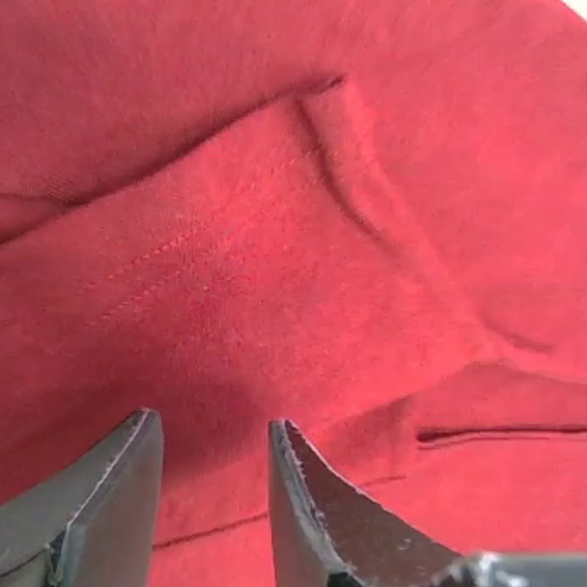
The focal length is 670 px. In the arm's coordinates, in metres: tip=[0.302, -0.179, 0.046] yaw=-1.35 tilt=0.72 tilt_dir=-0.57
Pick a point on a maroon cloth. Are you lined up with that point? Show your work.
Maroon cloth: pixel (27, 190)
Where the gripper would land if lowered straight down: (152, 380)
Offset right in the picture ≈ -0.026 m
Offset up in the picture ≈ 0.051 m
Picture right, in the arm's axes = (cos(yaw), sin(yaw)) = (cos(-1.35), sin(-1.35)) = (0.219, -0.976)
Picture up, in the arm's axes = (-sin(yaw), cos(yaw)) = (0.976, 0.219)
Move = offset right × picture right + offset up × picture up = -0.026 × (0.219, -0.976) + 0.051 × (0.976, 0.219) = (0.044, 0.037) m
Target = tip + move = (0.302, -0.179) + (0.044, 0.037) = (0.346, -0.142) m
Length of the move = √(0.044² + 0.037²) = 0.057 m
Lined up (within 0.02 m)? 0.057 ≥ 0.02, so no
